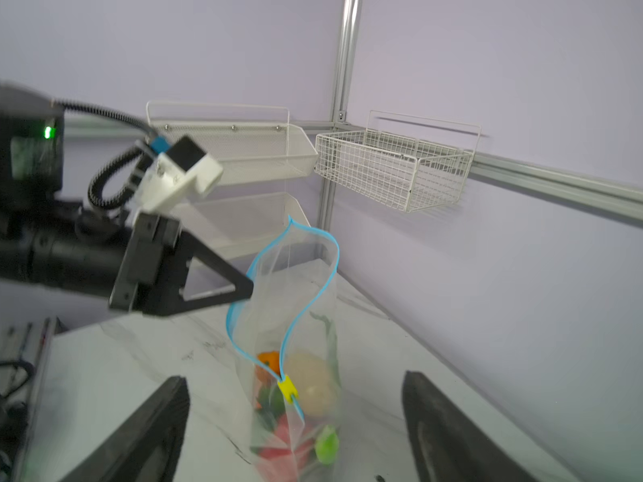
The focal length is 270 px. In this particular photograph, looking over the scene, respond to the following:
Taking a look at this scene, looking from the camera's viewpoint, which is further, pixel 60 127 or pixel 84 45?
pixel 84 45

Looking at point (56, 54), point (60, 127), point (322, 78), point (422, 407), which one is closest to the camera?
point (422, 407)

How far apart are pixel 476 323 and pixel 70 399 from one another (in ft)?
2.481

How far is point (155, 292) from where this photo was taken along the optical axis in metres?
0.194

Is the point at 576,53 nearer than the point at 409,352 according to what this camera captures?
Yes

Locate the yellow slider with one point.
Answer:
(287, 388)

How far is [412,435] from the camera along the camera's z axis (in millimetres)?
93

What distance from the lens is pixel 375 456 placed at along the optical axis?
0.441 meters

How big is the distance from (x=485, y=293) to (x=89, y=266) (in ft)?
2.004

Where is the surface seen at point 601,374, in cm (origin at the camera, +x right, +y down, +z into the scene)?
(40.2, 18.1, 44.7)

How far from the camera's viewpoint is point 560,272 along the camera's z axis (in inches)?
18.16

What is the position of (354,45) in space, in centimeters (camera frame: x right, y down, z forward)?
(8.1, -47.1, 69.4)

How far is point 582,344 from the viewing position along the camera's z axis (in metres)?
0.457

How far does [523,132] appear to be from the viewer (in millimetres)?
459

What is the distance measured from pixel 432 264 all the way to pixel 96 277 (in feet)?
2.000

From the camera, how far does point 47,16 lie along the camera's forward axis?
373mm

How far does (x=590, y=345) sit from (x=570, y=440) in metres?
0.160

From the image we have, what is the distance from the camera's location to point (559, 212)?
0.446 m
